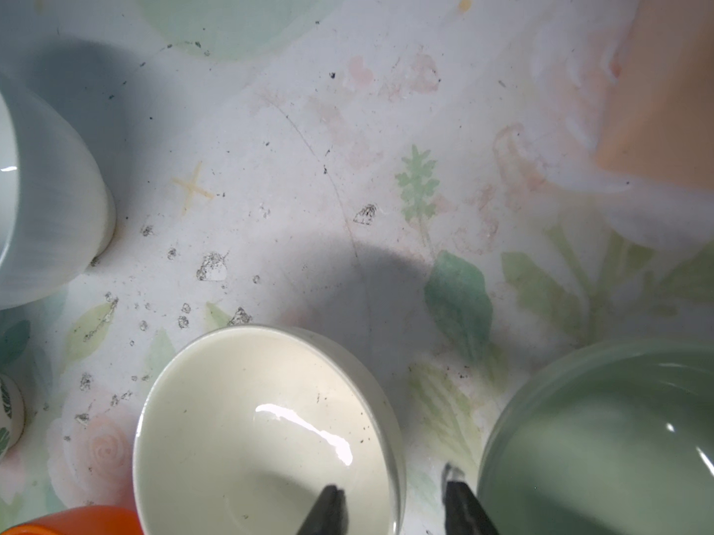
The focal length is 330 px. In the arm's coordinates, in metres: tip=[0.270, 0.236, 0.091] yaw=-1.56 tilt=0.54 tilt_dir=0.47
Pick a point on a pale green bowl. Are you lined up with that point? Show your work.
Pale green bowl: pixel (677, 462)
Spot straight below the gripper: (425, 413)
Gap right in the image: about 0.104 m
Gap up in the image: about -0.006 m
Image right, in the arm's axes = (cos(yaw), sin(yaw)) = (cos(-1.56), sin(-1.56)) = (0.011, -1.000)
Image up, in the arm's axes = (-sin(yaw), cos(yaw)) = (1.000, 0.011)
Move = gap right * image right + gap up * image up = 0.104 * (0.011, -1.000) + (-0.006) * (1.000, 0.011) = (-0.005, -0.104) m
New position = tip + move = (0.270, 0.236) + (-0.005, -0.104) = (0.265, 0.132) m
Length of the move = sqrt((-0.005)^2 + (-0.104)^2) = 0.104 m
Lined up (within 0.02 m)? 0.104 >= 0.02, so no
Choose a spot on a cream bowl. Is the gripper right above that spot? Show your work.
Cream bowl: pixel (261, 457)
Spot straight below the gripper: (425, 413)
Gap right in the image: about -0.091 m
Gap up in the image: about -0.028 m
Image right, in the arm's axes = (cos(yaw), sin(yaw)) = (cos(-1.56), sin(-1.56)) = (0.011, -1.000)
Image up, in the arm's axes = (-sin(yaw), cos(yaw)) = (1.000, 0.011)
Move = gap right * image right + gap up * image up = -0.091 * (0.011, -1.000) + (-0.028) * (1.000, 0.011) = (-0.029, 0.091) m
New position = tip + move = (0.270, 0.236) + (-0.029, 0.091) = (0.241, 0.327) m
Length of the move = sqrt((-0.029)^2 + 0.091^2) = 0.096 m
Lined up (within 0.02 m)? 0.096 >= 0.02, so no
